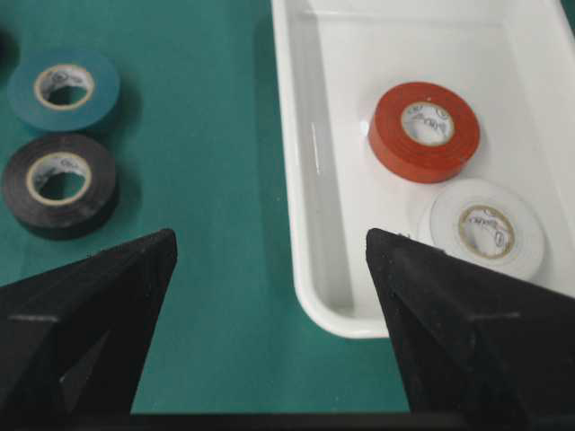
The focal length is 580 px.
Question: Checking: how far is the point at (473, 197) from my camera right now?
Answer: Approximately 37.1 cm

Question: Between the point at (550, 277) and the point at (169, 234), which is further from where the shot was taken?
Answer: The point at (550, 277)

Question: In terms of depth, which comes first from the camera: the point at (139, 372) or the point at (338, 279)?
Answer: The point at (139, 372)

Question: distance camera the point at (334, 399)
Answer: Approximately 32.2 cm

